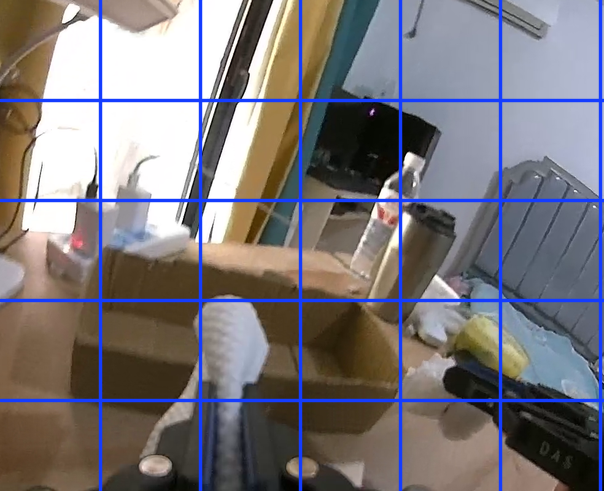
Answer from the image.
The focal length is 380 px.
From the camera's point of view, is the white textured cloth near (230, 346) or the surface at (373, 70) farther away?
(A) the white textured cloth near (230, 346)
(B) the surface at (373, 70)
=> B
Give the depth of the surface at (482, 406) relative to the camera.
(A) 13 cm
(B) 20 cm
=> B
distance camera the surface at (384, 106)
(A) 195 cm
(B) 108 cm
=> A
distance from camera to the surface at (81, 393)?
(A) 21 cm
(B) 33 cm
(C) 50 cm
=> A
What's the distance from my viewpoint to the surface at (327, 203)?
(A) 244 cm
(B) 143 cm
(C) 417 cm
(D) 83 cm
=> B
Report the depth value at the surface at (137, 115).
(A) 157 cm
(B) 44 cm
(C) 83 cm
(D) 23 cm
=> A
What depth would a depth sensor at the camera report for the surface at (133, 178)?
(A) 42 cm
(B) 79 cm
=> A
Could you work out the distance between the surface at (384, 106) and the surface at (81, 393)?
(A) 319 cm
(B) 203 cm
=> B
